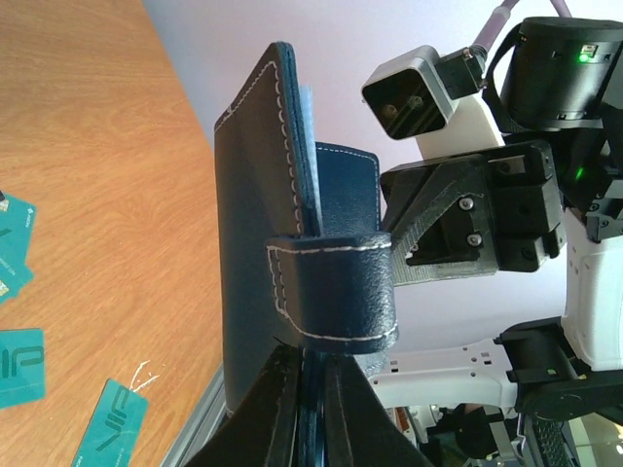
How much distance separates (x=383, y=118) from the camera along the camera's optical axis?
0.231 m

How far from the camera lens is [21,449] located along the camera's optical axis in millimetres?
269

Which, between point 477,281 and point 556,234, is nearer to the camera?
point 556,234

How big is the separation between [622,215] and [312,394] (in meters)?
0.294

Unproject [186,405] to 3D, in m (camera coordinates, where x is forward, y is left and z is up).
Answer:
(0.426, 0.137, -0.196)

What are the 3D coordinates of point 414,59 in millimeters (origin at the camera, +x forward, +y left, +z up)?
(199, -56, 90)

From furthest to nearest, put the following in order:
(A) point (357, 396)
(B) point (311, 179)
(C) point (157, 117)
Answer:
1. (C) point (157, 117)
2. (B) point (311, 179)
3. (A) point (357, 396)

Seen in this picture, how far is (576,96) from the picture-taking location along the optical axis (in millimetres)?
227

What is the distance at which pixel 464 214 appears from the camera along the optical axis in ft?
0.681

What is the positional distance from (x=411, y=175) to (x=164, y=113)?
0.462 meters

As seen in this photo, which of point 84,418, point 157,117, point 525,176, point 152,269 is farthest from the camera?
point 157,117

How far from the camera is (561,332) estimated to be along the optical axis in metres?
0.421

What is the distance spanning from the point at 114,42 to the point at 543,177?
1.782ft

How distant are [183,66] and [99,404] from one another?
21.89 inches

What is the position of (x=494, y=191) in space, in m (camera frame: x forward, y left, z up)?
(0.207, -0.101, 0.022)

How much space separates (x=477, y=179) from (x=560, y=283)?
2.144 ft

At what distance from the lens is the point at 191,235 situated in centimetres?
53.5

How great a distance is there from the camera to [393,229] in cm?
19.4

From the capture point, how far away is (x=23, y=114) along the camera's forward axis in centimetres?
35.1

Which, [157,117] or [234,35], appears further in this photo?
[234,35]

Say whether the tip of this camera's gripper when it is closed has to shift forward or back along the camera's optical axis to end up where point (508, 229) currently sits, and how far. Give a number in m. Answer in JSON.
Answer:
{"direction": "forward", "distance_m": 0.113}

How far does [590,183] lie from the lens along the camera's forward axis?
0.259 metres

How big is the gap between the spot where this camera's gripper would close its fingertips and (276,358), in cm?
1.7

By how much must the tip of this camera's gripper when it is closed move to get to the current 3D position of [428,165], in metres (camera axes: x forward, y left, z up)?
(0.126, -0.069, 0.072)

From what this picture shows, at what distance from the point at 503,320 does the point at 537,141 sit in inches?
25.66

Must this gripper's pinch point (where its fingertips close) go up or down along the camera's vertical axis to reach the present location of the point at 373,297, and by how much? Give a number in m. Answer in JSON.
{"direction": "up", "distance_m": 0.021}
